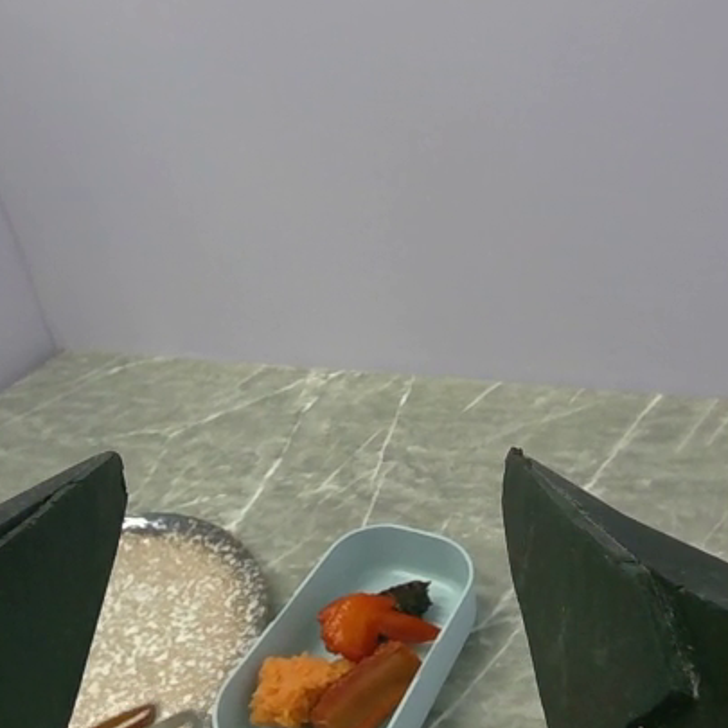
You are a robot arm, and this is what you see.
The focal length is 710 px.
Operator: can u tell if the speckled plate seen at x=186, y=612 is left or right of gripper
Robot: left
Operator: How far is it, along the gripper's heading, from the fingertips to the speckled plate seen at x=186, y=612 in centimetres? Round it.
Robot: 12 cm
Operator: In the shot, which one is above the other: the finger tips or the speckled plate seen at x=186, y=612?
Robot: the finger tips
